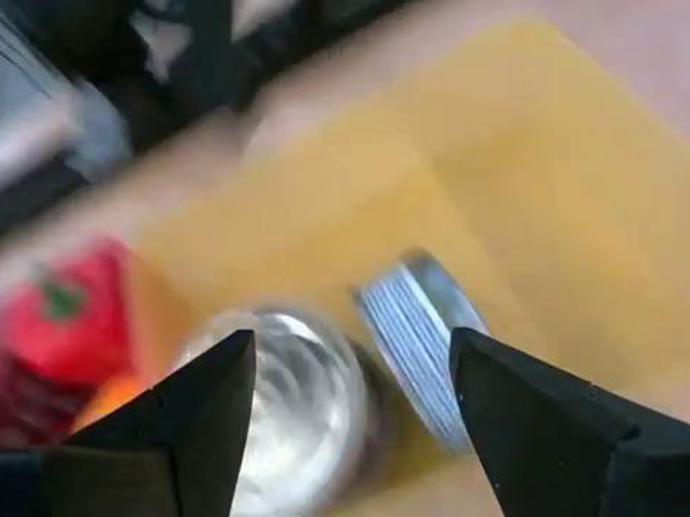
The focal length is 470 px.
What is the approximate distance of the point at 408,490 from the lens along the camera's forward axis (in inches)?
8.79

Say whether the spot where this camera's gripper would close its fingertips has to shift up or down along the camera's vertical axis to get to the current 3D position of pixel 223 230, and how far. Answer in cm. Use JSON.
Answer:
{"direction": "up", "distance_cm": 3.7}

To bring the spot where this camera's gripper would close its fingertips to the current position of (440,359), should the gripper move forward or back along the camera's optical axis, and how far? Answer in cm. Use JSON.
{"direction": "forward", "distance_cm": 6.3}

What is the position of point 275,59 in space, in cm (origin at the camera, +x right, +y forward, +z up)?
(-5.6, 37.0, 15.9)

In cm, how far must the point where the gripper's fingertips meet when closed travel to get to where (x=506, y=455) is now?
4.0

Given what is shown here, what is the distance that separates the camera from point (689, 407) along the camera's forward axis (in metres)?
0.204

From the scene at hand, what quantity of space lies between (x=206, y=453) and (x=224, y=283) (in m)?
0.237

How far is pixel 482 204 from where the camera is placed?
10.98 inches

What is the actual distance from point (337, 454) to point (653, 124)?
0.801ft

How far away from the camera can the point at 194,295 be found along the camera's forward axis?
0.941 feet

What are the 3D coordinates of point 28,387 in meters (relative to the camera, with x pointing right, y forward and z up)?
(-0.205, 0.283, -0.083)

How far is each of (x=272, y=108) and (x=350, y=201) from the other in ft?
0.451

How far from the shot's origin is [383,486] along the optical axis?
0.749 feet

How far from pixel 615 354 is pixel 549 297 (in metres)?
0.038

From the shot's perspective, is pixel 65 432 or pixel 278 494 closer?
pixel 278 494

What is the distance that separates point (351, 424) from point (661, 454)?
0.117m

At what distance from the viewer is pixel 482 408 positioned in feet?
0.299

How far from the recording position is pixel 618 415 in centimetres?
6.6

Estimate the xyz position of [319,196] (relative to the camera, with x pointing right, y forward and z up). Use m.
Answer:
(-0.016, 0.286, 0.038)

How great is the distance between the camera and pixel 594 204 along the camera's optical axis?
25.7 cm

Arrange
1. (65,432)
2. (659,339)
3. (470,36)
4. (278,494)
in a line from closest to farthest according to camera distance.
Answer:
(278,494) → (659,339) → (65,432) → (470,36)

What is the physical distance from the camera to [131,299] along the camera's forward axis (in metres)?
0.244

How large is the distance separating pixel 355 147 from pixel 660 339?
0.580 feet

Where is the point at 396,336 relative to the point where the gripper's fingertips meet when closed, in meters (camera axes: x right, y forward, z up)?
(0.018, 0.072, -0.010)

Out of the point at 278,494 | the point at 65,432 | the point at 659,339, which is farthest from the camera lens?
the point at 65,432

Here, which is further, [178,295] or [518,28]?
[178,295]
